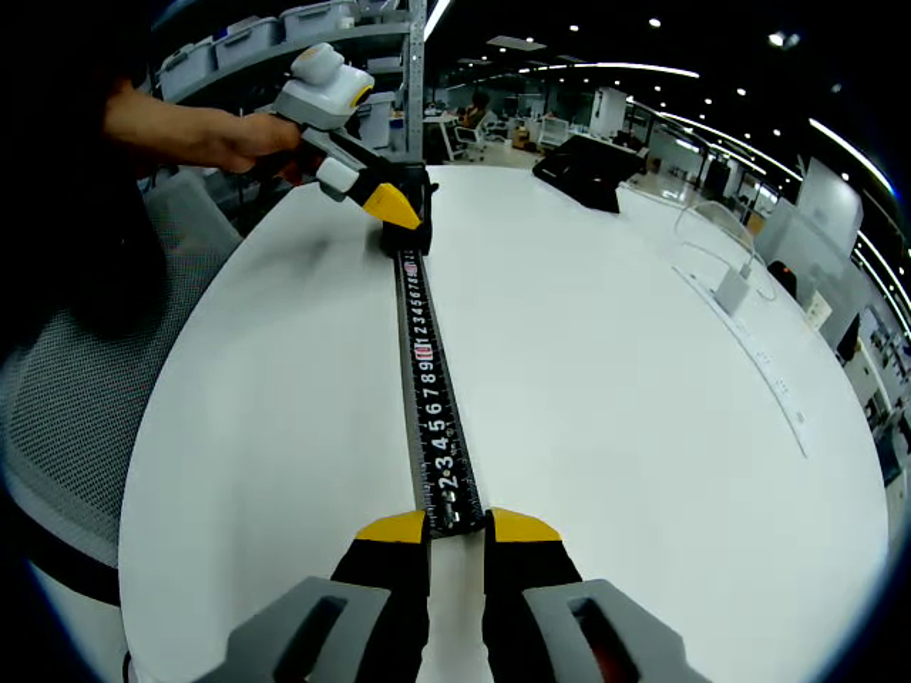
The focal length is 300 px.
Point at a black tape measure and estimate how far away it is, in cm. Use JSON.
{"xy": [444, 480], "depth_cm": 12.0}
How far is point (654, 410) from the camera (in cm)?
17.0
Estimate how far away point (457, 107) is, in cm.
372.1
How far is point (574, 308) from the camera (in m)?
0.23
